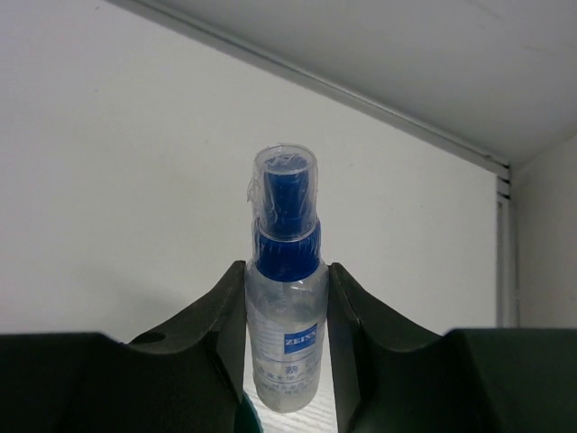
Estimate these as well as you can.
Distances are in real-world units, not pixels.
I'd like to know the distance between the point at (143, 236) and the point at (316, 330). 0.257 meters
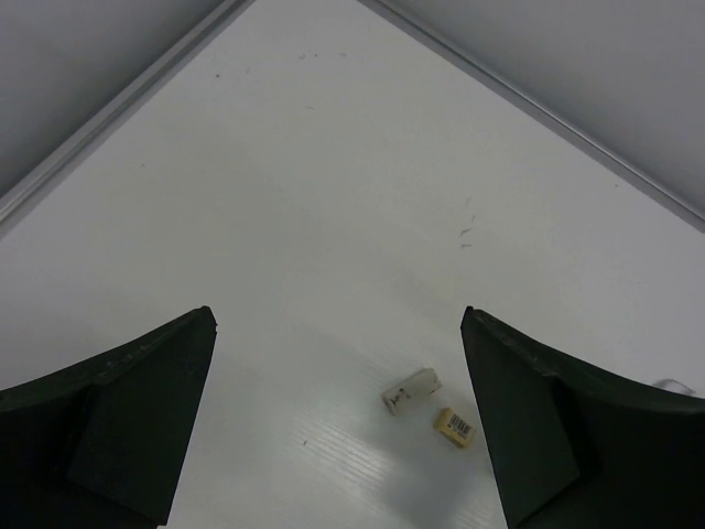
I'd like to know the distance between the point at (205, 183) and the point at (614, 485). 0.414 meters
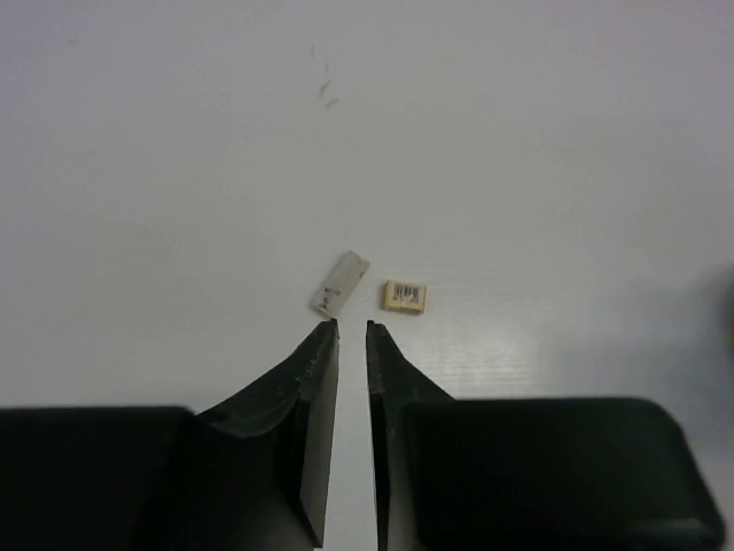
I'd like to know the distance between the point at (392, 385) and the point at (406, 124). 0.358 meters
